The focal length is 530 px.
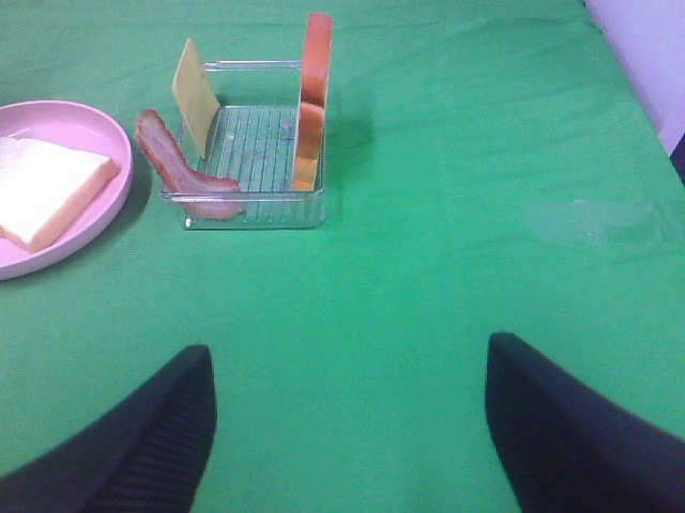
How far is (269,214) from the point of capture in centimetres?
45.6

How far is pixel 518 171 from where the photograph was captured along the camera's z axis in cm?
50.4

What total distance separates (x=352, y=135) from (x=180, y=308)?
24.3 centimetres

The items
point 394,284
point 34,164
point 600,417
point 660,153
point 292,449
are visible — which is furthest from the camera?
point 660,153

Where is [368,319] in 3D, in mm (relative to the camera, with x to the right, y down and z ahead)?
(20, 61, 403)

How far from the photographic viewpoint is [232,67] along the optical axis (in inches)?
21.79

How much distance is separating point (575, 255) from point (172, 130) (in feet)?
1.296

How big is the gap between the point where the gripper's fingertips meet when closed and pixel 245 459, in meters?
0.253

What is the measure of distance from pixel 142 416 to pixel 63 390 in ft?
1.095

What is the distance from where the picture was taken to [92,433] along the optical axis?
81mm

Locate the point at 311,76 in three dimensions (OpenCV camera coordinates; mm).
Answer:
(-23, -122, 405)

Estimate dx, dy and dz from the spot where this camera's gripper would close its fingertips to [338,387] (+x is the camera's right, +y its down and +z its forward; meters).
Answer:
(-0.003, 0.072, 0.249)

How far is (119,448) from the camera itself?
7.7cm

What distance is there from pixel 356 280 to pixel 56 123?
34.5 cm

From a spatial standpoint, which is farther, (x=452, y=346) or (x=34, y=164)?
(x=34, y=164)

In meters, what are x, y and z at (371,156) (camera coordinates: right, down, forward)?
(0.028, -0.079, 0.518)

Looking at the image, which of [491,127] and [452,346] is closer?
[452,346]

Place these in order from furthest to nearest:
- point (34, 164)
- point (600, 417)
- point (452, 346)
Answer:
point (34, 164), point (452, 346), point (600, 417)

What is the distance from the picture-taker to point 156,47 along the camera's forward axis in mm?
634

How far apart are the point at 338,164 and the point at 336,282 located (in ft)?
0.451

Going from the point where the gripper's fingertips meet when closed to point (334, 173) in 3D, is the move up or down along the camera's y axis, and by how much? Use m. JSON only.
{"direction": "up", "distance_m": 0.092}

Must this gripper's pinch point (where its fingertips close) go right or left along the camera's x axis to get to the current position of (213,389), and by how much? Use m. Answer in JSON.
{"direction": "left", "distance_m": 0.029}

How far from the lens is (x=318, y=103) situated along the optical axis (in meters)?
0.411

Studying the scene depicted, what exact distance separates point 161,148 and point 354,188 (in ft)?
0.557

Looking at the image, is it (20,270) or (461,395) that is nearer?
(461,395)

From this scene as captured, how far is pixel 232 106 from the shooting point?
22.38 inches

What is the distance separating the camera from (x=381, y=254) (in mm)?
442
